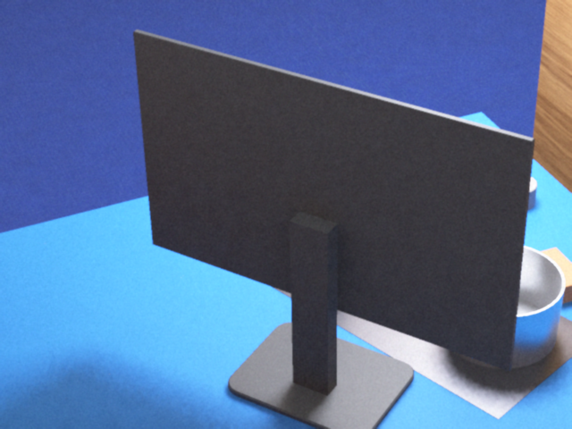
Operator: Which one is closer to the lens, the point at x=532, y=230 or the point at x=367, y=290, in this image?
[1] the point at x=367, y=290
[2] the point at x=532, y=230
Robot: 1
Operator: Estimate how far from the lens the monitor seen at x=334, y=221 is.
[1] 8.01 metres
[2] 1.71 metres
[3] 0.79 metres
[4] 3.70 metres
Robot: 2
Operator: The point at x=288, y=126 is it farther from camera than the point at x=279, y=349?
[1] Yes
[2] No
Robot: 2
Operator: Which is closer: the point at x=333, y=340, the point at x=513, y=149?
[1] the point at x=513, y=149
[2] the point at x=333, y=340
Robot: 1
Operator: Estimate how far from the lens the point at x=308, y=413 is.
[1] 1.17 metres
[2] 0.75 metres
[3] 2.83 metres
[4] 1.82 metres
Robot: 4
